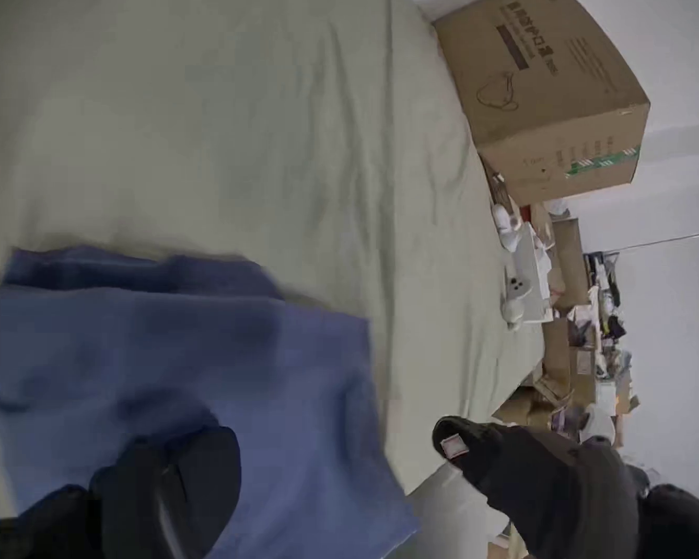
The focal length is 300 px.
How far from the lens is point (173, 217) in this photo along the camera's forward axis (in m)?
0.15

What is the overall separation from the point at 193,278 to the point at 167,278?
1.5cm

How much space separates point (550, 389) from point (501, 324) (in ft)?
3.21

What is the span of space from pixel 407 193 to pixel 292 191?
6.73 inches

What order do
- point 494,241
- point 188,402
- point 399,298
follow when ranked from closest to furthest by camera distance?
point 188,402, point 399,298, point 494,241

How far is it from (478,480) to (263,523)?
161 mm

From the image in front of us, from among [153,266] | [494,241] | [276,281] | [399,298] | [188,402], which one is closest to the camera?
[188,402]

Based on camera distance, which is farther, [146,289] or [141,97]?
[141,97]

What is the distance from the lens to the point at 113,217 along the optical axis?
0.407 feet

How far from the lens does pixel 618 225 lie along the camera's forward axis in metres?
1.96

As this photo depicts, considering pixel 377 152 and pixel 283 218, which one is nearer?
pixel 283 218

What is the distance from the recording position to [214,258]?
16.6cm

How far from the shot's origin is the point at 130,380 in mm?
91

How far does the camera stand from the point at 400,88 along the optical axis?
1.301ft

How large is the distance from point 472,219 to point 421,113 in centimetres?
21.0

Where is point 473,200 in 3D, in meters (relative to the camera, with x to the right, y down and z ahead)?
(0.240, -0.159, 0.540)

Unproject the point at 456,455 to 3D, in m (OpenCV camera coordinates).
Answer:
(0.085, 0.141, 0.200)

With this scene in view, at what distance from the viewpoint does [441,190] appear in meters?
0.42

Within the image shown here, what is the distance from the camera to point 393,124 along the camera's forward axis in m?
0.35

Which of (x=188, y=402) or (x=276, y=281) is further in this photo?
(x=276, y=281)

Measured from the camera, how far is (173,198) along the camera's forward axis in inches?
5.94

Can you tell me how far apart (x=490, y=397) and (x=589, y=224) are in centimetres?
265.1

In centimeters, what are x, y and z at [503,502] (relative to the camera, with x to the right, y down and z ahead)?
(10.9, 16.0, 15.4)
